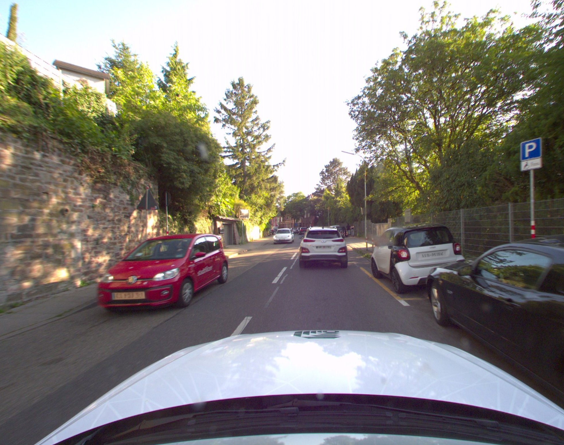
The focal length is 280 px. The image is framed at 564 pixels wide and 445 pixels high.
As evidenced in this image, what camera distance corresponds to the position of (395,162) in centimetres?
1725

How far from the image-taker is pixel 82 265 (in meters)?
8.23

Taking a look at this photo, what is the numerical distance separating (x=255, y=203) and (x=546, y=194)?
101 ft

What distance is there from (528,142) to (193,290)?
8.17 m

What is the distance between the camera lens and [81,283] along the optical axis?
321 inches

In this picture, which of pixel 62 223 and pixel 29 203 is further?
pixel 62 223

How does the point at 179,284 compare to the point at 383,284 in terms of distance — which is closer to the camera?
the point at 179,284

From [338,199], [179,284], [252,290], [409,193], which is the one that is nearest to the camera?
[179,284]

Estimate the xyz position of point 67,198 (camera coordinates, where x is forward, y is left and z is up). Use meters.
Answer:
(7.79, 5.40, 0.61)

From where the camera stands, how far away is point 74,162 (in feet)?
26.4

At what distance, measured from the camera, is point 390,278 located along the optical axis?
654cm

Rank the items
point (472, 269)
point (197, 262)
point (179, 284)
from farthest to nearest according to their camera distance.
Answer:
1. point (197, 262)
2. point (179, 284)
3. point (472, 269)

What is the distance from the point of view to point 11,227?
6.45 m

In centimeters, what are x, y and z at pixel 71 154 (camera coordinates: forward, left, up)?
(793, 540, 174)

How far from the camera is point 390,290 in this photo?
6292 mm

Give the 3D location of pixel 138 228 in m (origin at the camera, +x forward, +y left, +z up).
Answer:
(10.70, 5.09, -0.24)

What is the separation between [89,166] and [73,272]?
9.48ft

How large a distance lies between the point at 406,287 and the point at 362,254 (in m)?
9.10

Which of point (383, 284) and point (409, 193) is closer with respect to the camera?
point (383, 284)

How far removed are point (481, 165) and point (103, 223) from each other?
13.3 meters

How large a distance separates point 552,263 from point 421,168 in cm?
1730

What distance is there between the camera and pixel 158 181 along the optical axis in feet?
40.3

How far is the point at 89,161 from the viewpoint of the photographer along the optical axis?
27.7ft
